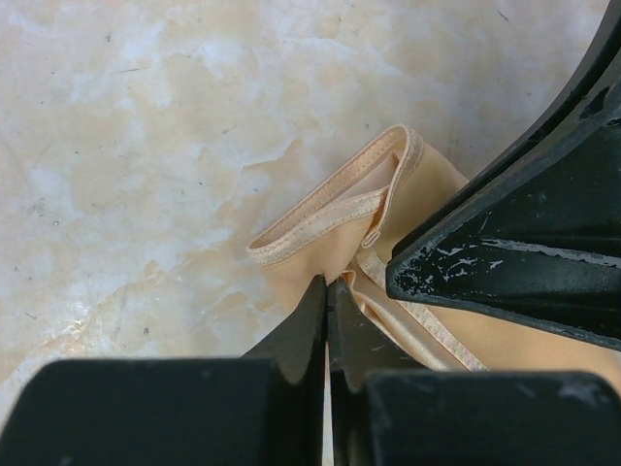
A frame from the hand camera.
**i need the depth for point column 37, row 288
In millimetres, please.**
172

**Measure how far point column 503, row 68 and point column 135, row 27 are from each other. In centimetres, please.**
16.8

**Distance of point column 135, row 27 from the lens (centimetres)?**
18.1

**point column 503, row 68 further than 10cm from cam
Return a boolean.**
True

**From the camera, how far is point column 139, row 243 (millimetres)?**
177

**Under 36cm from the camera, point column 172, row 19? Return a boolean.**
True

